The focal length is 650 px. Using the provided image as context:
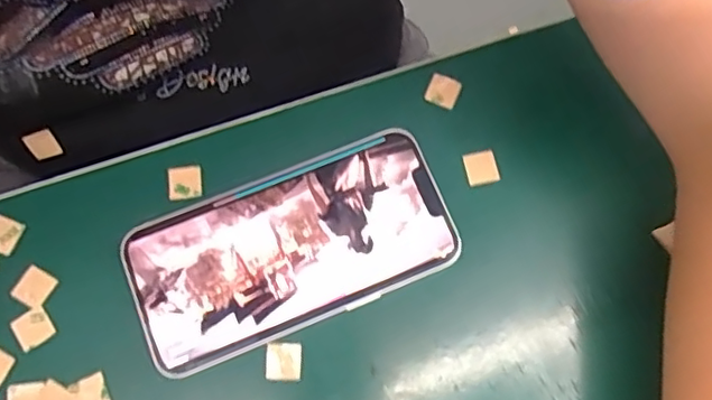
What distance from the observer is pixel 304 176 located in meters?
0.310

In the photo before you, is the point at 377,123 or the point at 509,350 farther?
the point at 377,123

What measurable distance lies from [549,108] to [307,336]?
0.162m

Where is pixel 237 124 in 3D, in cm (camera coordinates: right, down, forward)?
(-5.9, -3.8, 32.8)

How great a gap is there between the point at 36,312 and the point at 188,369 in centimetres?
7.7

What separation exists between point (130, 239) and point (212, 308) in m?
0.051

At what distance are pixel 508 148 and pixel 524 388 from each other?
0.114 metres

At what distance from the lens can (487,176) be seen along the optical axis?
31.8cm

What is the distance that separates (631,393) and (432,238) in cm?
11.2

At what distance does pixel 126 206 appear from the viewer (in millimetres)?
316

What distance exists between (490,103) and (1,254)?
244 millimetres

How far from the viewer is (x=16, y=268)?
31.0cm

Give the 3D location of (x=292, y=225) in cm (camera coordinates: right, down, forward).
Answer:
(-2.9, 1.2, 30.4)

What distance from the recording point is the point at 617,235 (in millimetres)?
310

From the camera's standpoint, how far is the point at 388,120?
32.9cm

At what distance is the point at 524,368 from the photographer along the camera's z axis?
29.5 centimetres

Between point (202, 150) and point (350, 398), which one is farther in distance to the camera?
point (202, 150)

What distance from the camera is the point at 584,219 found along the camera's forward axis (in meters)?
0.313

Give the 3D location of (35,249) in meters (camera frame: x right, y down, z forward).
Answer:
(-0.150, 0.023, 0.312)

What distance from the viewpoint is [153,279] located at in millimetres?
299
